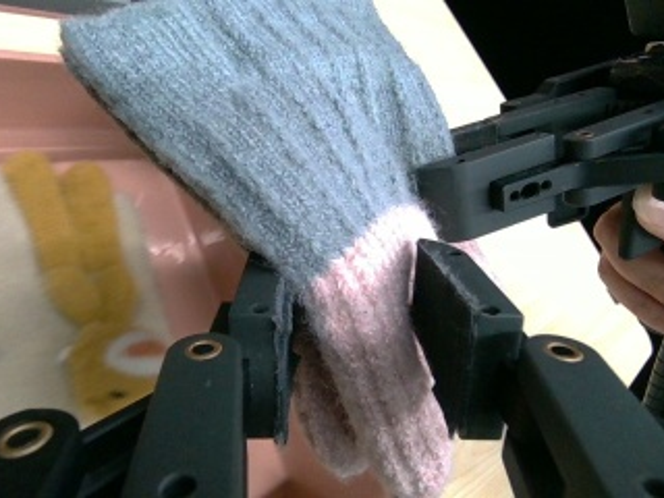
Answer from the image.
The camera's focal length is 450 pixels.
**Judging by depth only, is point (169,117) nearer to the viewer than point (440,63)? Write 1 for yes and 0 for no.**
1

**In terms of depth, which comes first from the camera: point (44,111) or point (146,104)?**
Point (146,104)

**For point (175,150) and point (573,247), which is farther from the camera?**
Point (573,247)

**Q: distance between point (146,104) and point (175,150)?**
Approx. 9 mm

